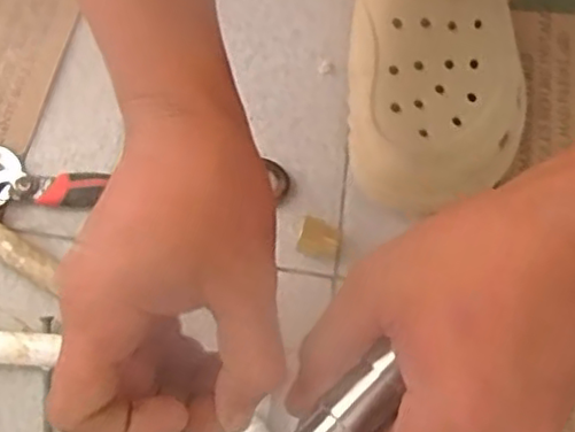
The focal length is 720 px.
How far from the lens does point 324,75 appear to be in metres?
0.534

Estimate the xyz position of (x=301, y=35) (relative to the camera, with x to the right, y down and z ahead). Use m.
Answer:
(0.010, -0.138, 0.548)

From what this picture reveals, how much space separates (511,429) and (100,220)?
158 millimetres

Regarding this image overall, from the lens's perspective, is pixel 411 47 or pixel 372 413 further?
pixel 411 47

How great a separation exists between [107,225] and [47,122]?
277 mm

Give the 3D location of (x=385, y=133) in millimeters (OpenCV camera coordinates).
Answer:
(61, -53, 465)

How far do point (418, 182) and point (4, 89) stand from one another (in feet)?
0.982

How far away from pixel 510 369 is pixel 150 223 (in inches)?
5.13

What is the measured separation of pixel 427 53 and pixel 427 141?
2.34 inches

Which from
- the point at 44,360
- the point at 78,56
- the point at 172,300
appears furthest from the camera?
the point at 78,56

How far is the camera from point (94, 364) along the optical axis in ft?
0.831

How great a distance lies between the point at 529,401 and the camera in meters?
0.249

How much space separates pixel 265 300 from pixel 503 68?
28.4cm

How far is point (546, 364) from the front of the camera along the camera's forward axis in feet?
0.828

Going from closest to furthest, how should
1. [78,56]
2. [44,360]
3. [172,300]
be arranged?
[172,300] < [44,360] < [78,56]

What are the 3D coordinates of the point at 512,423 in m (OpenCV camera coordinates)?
(0.072, 0.067, 0.248)

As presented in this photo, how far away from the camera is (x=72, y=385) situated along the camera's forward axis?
250 mm

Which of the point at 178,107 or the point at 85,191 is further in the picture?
the point at 85,191

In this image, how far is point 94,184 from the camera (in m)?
0.475

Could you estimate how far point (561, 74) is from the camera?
532 mm

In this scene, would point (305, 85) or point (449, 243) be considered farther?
point (305, 85)

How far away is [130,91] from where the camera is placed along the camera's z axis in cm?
28.2

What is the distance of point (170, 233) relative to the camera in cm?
25.7
